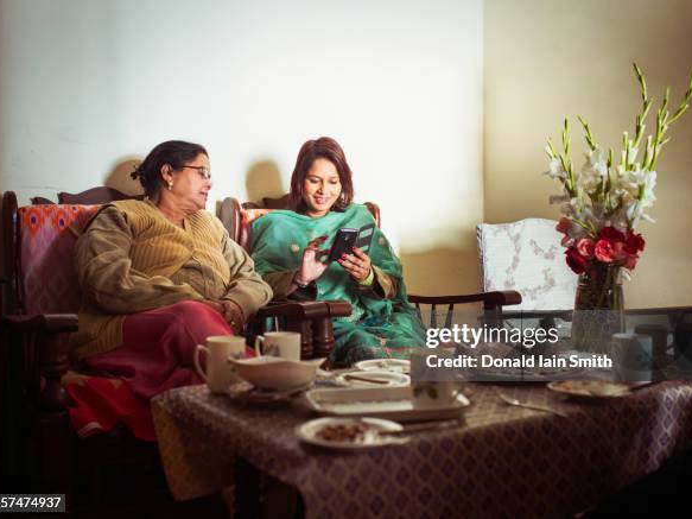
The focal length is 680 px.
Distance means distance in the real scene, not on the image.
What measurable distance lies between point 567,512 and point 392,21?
2696 mm

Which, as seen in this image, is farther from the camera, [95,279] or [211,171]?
[211,171]

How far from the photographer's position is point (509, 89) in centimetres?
352

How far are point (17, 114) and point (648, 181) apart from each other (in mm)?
2002

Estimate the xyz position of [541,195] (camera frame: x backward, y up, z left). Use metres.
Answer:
(-3.33, 0.31, -0.95)

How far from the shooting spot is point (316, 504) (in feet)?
3.01

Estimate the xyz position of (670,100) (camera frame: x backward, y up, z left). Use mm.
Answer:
(-2761, 642, -1308)

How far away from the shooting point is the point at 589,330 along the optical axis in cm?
166

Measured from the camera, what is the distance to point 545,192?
3.32 meters

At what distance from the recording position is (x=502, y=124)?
3.56m

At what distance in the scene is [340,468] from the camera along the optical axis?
0.94m

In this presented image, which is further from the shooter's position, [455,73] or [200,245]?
[455,73]

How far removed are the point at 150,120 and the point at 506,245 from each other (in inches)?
62.0

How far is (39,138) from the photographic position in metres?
2.39

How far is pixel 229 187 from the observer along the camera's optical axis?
2.82 m

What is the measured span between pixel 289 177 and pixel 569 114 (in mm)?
1354

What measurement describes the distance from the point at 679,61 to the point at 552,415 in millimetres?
2131

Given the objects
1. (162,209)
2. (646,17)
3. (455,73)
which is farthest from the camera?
(455,73)

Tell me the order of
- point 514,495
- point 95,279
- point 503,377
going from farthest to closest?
point 95,279 → point 503,377 → point 514,495

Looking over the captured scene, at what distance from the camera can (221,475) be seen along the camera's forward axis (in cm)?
136

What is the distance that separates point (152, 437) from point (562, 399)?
1.05 m

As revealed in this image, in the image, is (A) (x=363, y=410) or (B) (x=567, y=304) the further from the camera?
(B) (x=567, y=304)

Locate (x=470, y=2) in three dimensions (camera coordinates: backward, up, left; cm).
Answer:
(-361, 135, -66)
